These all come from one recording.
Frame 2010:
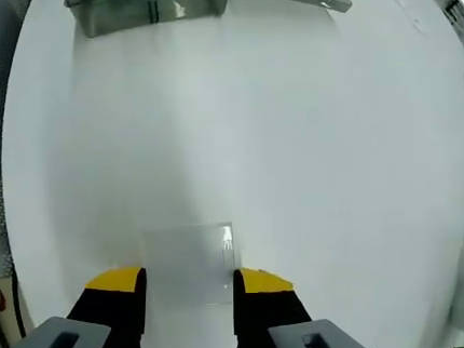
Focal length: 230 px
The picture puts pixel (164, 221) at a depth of 4.8 inches.
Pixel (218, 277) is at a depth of 4.8 inches.
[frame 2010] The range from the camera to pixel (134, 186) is 4.7 inches.
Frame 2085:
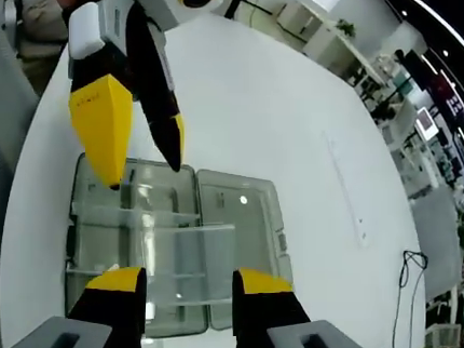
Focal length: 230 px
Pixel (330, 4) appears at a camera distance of 142.9 inches.
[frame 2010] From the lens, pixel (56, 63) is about 4.7 inches away.
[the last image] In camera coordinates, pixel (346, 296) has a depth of 12.8 inches.
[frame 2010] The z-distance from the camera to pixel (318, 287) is 5.3 inches.
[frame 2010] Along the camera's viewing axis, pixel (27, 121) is 4.3 inches out.
